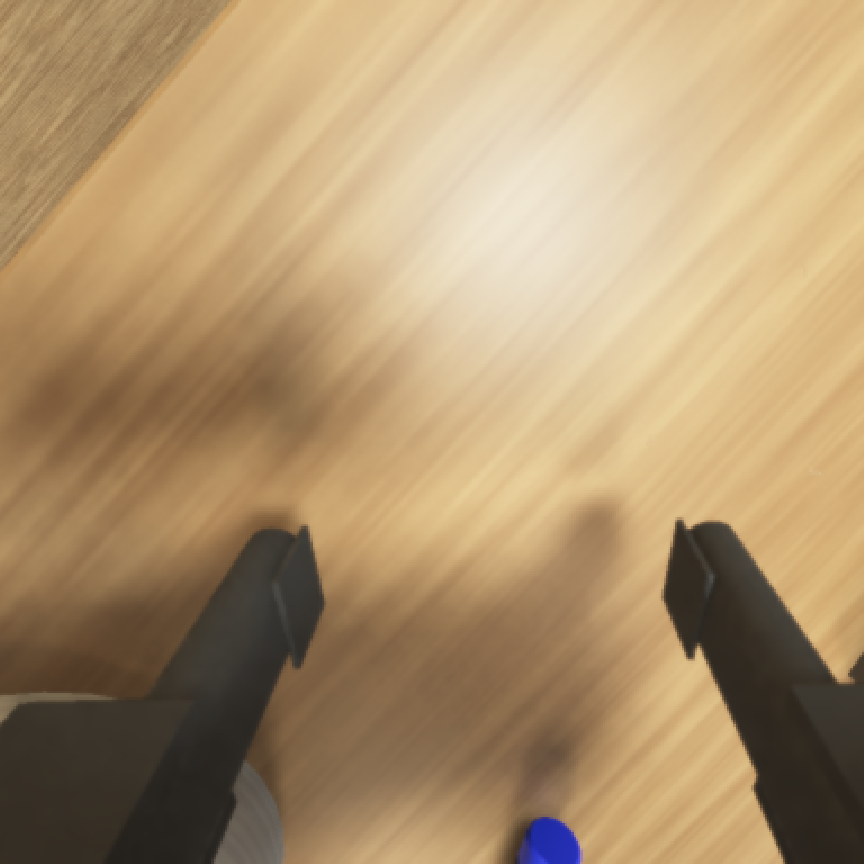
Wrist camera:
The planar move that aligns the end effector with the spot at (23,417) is 87 millimeters left and 26 millimeters up.
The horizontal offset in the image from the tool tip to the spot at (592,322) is 22 millimeters right.
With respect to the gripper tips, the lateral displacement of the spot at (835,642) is 101 millimeters right.
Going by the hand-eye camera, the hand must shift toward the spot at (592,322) up.
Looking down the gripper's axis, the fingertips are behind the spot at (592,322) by 35 millimeters.
